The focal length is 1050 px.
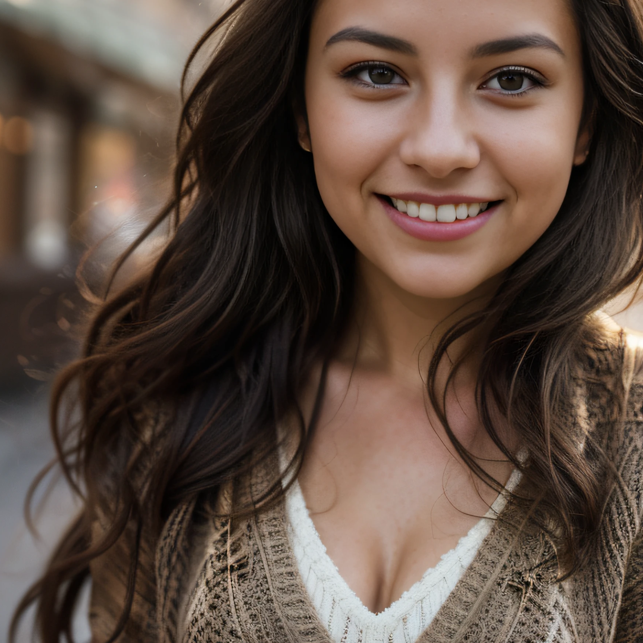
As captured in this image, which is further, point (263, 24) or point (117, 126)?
point (117, 126)

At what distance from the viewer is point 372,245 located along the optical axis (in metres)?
1.20

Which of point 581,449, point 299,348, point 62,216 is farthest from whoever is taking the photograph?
point 62,216

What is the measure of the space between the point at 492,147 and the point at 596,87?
197 mm

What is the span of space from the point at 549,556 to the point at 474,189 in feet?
1.38

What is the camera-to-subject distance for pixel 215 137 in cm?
142

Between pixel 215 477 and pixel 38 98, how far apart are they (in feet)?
36.8

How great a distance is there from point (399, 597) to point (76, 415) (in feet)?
4.83

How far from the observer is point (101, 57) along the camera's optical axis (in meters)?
10.9

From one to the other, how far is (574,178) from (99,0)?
43.5 ft

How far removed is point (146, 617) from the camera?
1333mm

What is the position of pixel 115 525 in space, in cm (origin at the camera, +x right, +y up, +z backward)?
(-26, -26, -132)

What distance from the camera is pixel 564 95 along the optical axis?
1.16 m

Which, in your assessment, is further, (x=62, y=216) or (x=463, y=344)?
(x=62, y=216)

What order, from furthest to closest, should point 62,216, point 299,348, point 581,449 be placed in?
1. point 62,216
2. point 299,348
3. point 581,449

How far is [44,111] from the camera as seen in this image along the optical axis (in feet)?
39.2

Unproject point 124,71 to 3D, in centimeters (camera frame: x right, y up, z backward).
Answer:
(-213, 270, -1149)

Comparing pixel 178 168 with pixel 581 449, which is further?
pixel 178 168

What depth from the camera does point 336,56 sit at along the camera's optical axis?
3.87 ft

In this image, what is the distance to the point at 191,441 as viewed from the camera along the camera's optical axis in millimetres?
1342

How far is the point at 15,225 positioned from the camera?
37.7 feet

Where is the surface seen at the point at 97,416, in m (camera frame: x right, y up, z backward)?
(-0.30, -0.13, -1.41)

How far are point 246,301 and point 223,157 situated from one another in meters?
0.20
